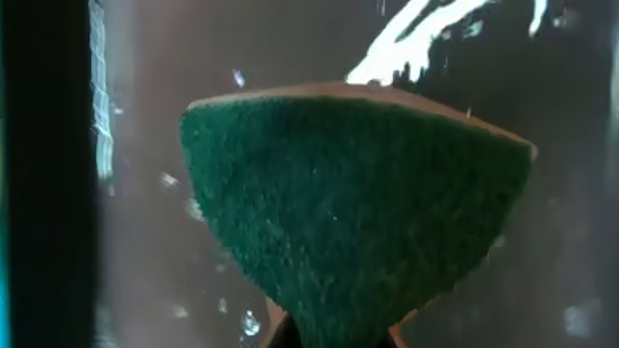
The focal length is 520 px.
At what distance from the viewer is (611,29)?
15.1cm

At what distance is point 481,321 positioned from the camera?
0.166 m

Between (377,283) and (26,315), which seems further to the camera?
(26,315)

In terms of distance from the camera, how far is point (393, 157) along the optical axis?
0.247 ft

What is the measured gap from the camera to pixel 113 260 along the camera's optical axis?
183 mm

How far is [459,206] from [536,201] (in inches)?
3.81

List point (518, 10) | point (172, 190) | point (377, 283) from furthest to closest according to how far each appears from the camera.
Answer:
1. point (172, 190)
2. point (518, 10)
3. point (377, 283)

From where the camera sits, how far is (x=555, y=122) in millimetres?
156

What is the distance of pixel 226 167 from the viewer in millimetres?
81

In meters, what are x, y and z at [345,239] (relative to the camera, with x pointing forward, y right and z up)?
(0.075, 0.005, -0.009)

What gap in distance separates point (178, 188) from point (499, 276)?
0.108 meters

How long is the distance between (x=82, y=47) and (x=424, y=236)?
142 mm

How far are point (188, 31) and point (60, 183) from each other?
65 mm

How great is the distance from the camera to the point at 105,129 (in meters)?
0.178

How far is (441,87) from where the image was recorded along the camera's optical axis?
6.33 inches

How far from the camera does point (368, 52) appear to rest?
0.163 metres

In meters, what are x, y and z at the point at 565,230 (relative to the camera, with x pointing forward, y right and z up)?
(0.159, 0.080, -0.017)

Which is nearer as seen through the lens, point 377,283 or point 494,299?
point 377,283

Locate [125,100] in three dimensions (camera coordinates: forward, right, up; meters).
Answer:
(0.177, -0.062, 0.025)

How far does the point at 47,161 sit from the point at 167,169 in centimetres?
3.8

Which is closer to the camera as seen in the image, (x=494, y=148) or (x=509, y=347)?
(x=494, y=148)

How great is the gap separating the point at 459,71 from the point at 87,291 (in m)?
0.143

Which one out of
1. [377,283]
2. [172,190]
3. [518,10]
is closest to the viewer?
[377,283]
